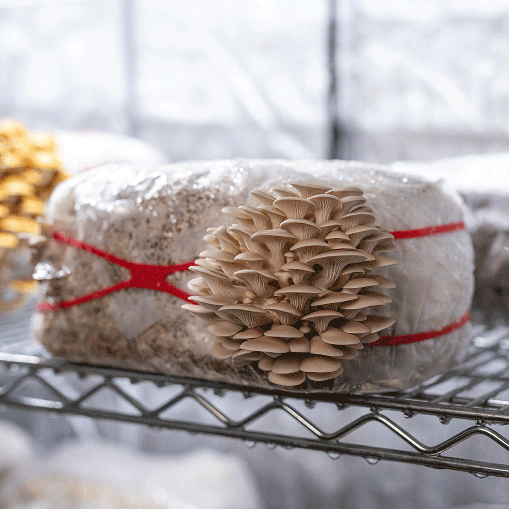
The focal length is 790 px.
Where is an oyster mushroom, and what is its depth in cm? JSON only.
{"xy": [332, 265], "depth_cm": 60.4}
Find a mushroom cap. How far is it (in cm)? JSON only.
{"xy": [245, 314], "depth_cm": 61.0}
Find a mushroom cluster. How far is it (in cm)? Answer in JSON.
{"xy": [294, 282], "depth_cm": 60.9}
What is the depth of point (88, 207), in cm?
76.9
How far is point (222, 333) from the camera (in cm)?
61.8
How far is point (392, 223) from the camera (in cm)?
67.1
